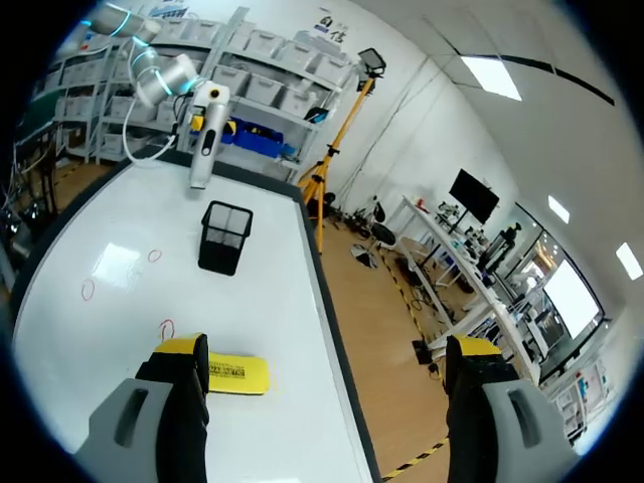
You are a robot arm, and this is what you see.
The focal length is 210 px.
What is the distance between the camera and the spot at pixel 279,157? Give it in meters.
1.765 m.

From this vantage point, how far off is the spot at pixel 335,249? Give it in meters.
2.156 m.

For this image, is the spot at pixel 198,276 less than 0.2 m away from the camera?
No.

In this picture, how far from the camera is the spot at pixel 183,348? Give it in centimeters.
6.5 cm.

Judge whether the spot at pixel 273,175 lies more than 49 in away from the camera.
Yes.

